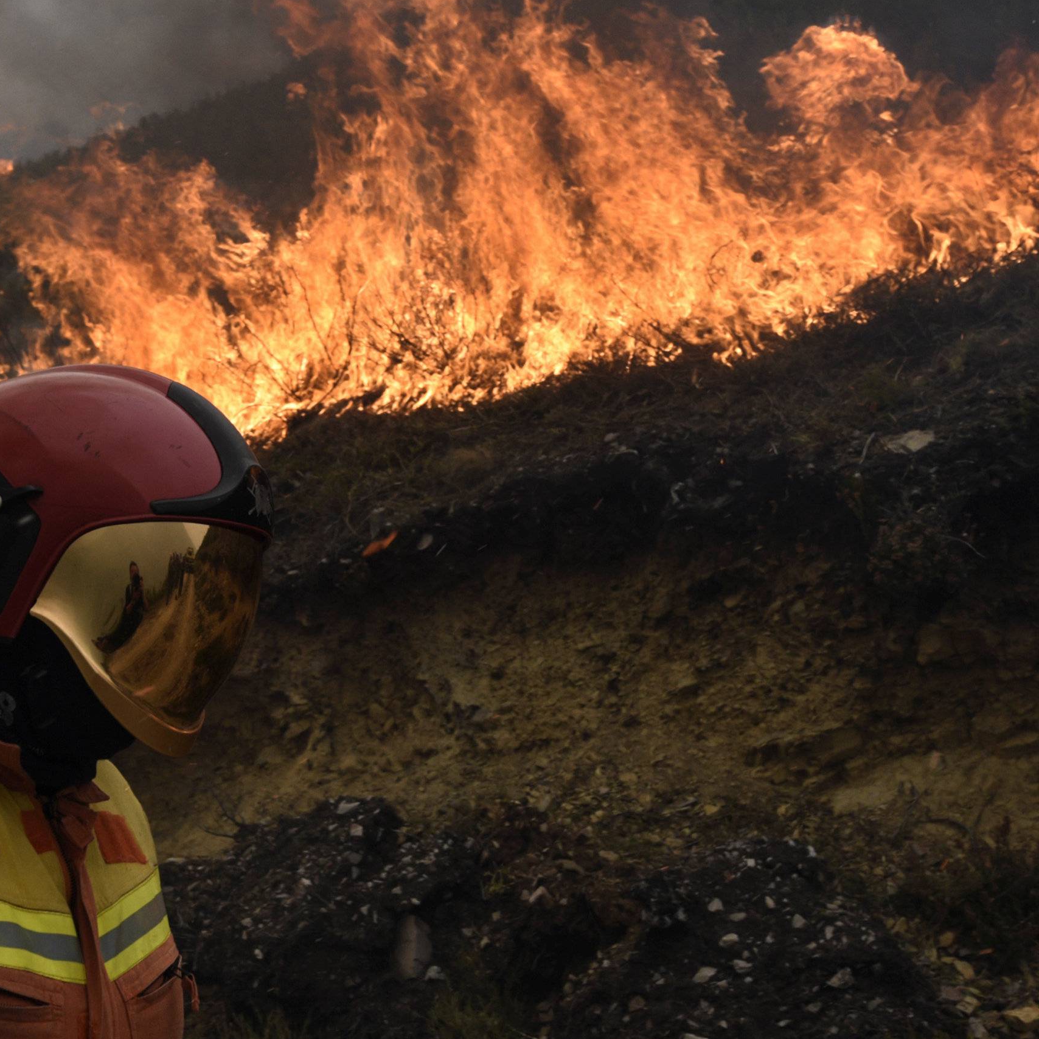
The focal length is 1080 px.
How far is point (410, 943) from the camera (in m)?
4.973
